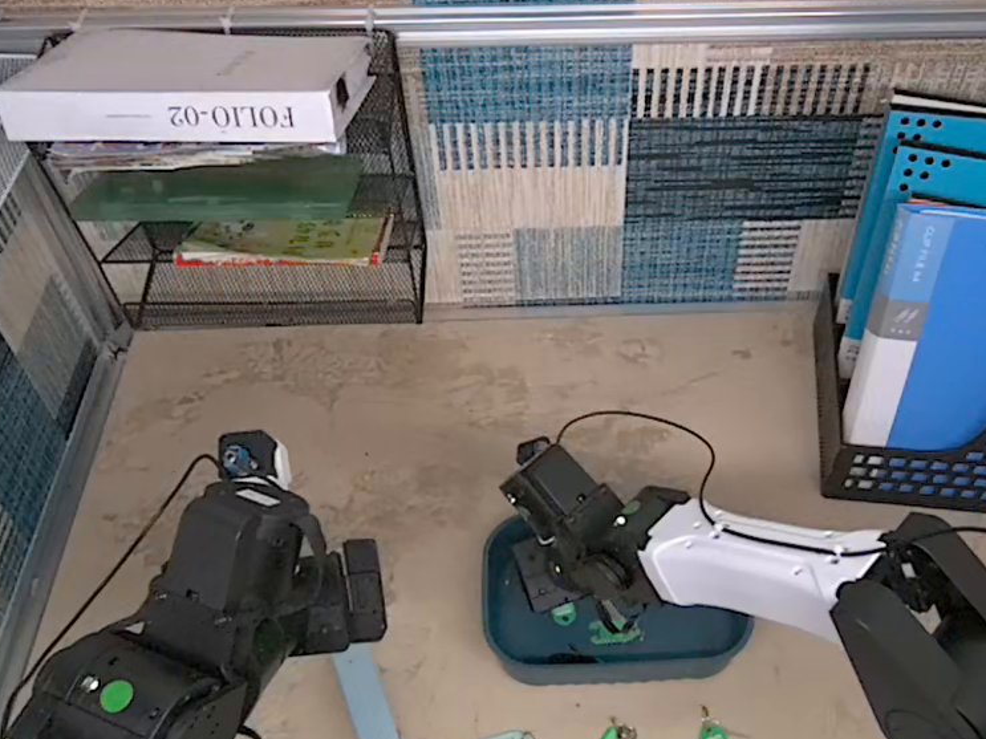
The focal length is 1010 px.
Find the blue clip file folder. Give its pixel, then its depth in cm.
(980, 309), 89.1 cm
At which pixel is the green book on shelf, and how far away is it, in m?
(301, 186), 1.034 m
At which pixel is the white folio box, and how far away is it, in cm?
(222, 82), 83.2 cm
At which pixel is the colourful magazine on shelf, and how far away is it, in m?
(295, 239), 1.022 m
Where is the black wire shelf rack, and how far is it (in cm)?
(185, 234), 103.3 cm
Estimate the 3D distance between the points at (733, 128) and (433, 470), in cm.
49.1
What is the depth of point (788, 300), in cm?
127.0
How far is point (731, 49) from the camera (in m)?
1.01
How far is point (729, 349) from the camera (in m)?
1.20
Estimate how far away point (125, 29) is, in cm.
92.8
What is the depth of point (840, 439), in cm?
100.9
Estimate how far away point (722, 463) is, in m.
1.09
